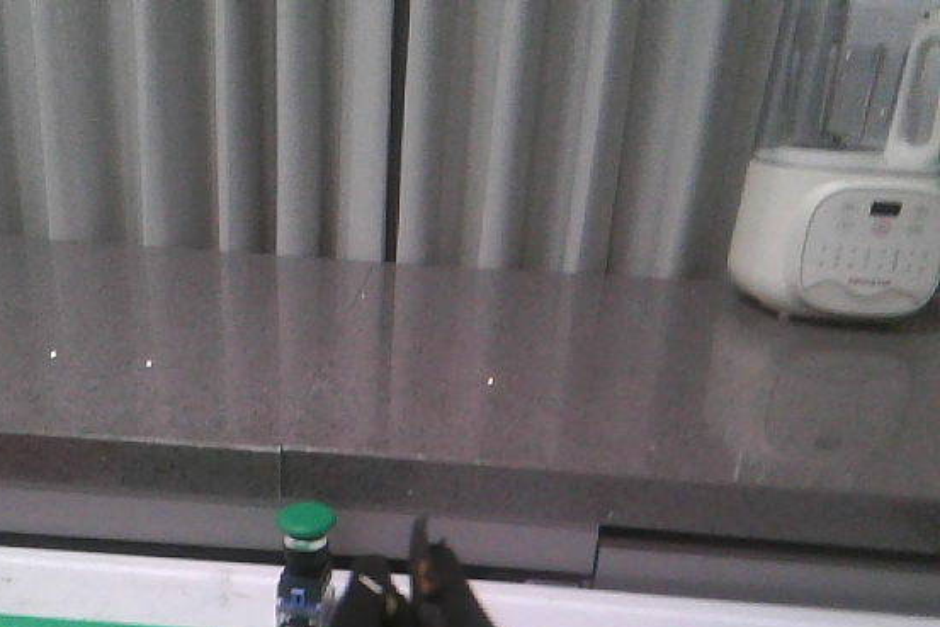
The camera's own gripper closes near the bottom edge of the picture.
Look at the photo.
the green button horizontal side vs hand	left
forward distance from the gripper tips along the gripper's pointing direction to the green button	37.0 centimeters
